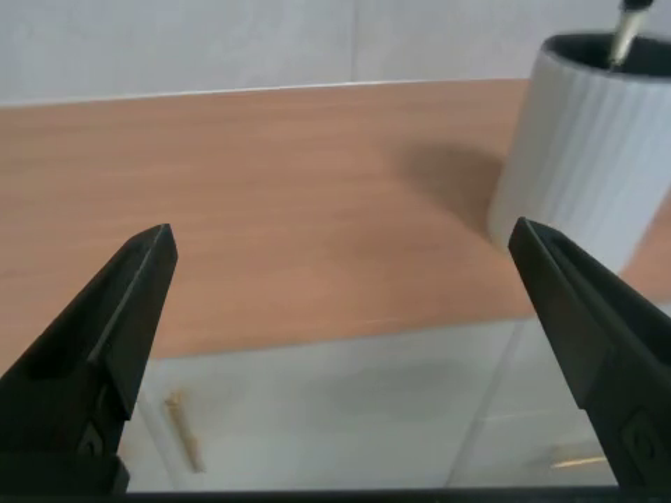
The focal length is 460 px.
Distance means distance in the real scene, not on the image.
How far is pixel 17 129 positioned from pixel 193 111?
27.3 centimetres

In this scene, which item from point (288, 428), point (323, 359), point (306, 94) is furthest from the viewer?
point (306, 94)

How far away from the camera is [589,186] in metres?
0.382

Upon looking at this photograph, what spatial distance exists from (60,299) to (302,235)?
0.241 metres

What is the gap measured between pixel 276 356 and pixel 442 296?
16.0 cm

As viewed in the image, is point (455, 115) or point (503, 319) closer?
point (503, 319)

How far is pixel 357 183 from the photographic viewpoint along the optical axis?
564 millimetres

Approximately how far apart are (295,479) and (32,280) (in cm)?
42.3

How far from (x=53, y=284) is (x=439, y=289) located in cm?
36.7

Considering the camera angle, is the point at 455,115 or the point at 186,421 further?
the point at 455,115

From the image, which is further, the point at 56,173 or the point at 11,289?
the point at 56,173

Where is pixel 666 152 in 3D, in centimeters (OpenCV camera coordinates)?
(25.7, -7.7, 36.4)

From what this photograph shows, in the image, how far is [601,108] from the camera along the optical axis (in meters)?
0.346

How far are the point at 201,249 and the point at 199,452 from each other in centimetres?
23.0

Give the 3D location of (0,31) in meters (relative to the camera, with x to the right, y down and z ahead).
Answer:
(-0.519, -0.341, 0.669)

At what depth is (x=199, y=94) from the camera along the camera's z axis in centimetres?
78.9

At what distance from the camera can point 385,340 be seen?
39.2cm

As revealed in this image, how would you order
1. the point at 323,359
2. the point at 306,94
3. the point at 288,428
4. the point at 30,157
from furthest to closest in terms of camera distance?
the point at 306,94 > the point at 30,157 > the point at 288,428 > the point at 323,359

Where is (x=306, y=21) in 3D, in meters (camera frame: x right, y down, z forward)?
(-0.049, -0.386, 0.757)

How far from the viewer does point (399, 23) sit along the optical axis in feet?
2.594

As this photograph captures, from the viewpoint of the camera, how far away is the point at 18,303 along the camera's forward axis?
0.400 meters

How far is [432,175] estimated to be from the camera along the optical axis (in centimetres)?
58.4

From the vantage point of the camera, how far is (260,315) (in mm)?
395
